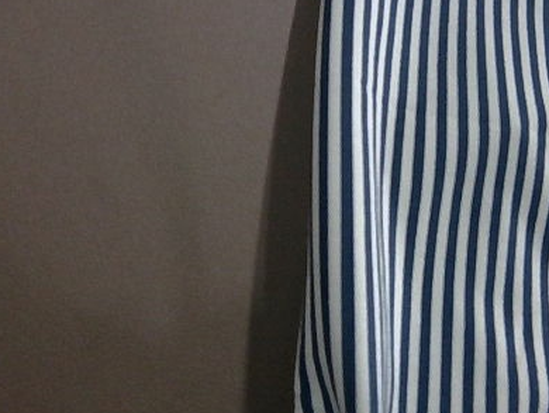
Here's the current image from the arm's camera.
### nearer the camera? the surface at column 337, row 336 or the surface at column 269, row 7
The closer one is the surface at column 337, row 336.

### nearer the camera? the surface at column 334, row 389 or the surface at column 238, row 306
The closer one is the surface at column 334, row 389.

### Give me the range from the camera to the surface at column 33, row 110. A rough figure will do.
Depth: 165mm.

